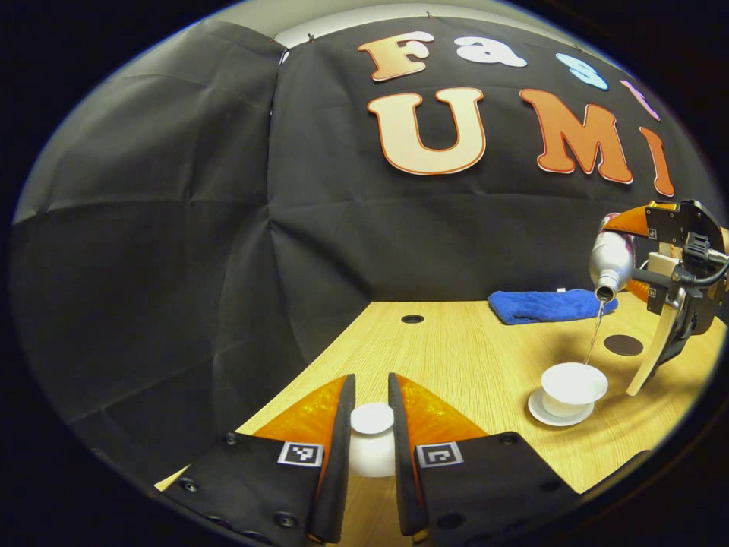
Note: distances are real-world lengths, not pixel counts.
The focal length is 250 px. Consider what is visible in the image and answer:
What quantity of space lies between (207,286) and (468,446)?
1.685 feet

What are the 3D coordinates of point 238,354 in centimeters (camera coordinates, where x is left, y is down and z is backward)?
(29.2, 21.0, -48.0)

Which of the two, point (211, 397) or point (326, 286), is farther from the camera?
point (326, 286)

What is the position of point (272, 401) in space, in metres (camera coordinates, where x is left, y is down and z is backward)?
(0.118, 0.183, -0.252)

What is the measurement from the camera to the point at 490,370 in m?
0.306

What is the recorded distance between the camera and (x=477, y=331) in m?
0.459

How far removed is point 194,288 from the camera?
1.280 feet

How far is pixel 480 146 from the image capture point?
19.60 inches

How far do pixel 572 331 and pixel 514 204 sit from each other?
15.01 inches

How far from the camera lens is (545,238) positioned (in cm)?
51.5

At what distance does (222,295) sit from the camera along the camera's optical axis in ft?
1.519

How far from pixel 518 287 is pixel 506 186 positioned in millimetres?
315

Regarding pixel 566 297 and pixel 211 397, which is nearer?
pixel 211 397

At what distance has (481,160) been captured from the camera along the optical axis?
513 millimetres

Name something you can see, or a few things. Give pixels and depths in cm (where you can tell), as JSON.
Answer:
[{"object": "bright blue towel", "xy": [549, 306], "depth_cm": 45.2}, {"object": "teacup lid", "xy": [372, 437], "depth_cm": 8.1}, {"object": "dark brown round coaster", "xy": [623, 345]}]

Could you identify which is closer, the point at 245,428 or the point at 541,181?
the point at 245,428

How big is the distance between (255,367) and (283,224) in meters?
0.448

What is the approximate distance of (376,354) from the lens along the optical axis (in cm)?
40.7
